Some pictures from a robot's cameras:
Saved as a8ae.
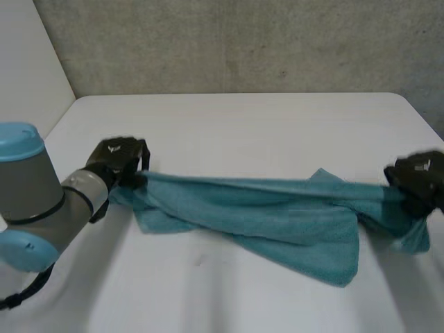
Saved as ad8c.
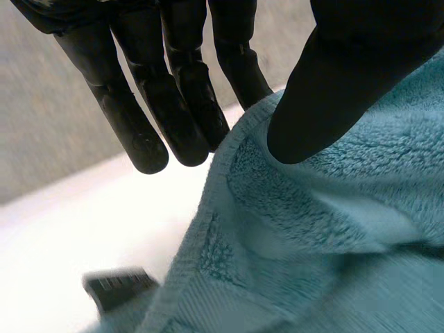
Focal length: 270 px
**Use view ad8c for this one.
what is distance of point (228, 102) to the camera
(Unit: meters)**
0.697 meters

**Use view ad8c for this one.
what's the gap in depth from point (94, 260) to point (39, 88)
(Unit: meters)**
0.252 meters

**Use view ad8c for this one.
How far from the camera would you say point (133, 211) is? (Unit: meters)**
0.339 meters

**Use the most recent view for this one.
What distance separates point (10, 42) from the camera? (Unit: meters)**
0.487 meters

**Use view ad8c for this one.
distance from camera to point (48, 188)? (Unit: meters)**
0.552 meters

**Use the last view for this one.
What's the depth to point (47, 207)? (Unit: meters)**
0.452 meters

